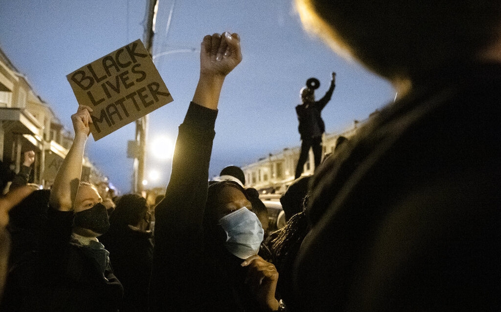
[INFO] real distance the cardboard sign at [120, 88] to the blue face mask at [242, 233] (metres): 0.7
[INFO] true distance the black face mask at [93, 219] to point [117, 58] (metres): 0.6
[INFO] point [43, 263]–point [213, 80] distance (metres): 1.0
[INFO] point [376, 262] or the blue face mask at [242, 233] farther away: blue face mask at [242, 233]
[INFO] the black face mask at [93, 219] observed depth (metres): 2.0
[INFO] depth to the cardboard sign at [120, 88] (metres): 1.8
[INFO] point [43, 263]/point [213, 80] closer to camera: point [213, 80]
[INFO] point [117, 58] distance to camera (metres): 1.8
